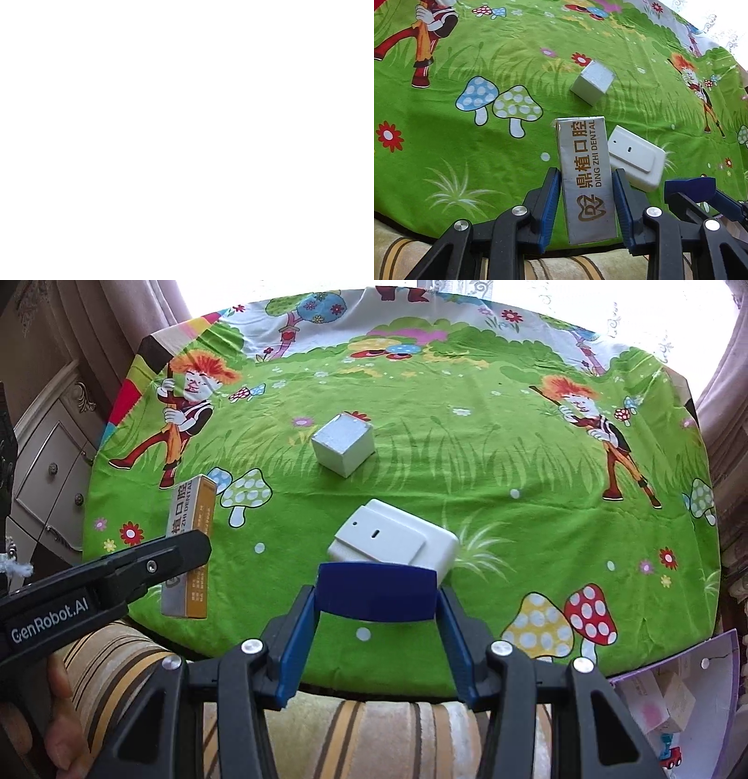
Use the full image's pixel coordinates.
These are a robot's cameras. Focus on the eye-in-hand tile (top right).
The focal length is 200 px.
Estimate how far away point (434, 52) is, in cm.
20.0
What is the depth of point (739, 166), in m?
0.39
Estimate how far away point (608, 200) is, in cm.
11.2
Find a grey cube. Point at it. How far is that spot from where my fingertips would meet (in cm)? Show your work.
Where the fingertips would meet: pixel (585, 173), depth ≈ 13.1 cm
Grey cube: pixel (592, 82), depth ≈ 24.3 cm
Ahead = object depth − fingertip depth = 24.3 − 13.1 = 11.2 cm
Right of the fingertips ≈ 1.0 cm
Down from the fingertips ≈ -8.2 cm
Straight-line distance = √(ahead² + right² + down²) = √(11.2² + 1.0² + (-8.2)²) = 13.9 cm
